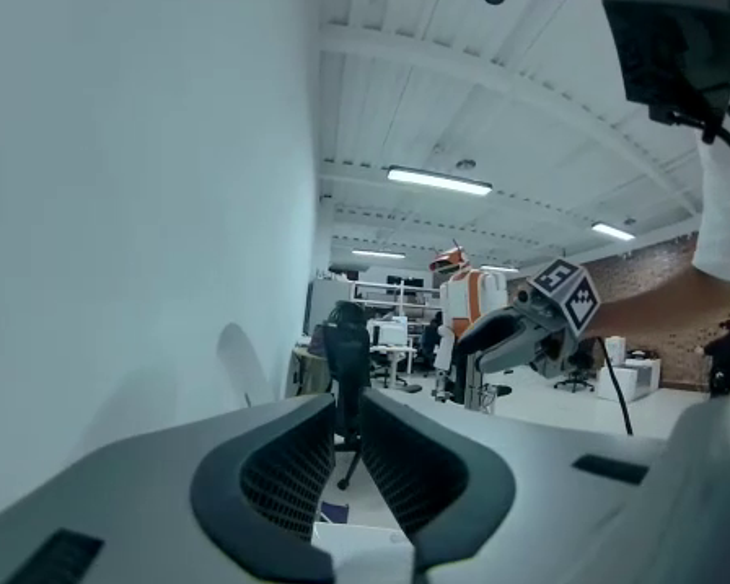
depth of the spot at x=196, y=204 (millimeters): 375
camera depth of the spot at x=220, y=292 (millimeters): 539
the spot at x=561, y=389 camera distance (millimeters): 3349
est. distance the spot at x=131, y=364 to the spot at x=390, y=291 (millimeters): 4403
line length the spot at x=196, y=204 to the spot at x=561, y=389 (millimeters): 4911
the spot at x=131, y=364 range from camera (millimeters): 245
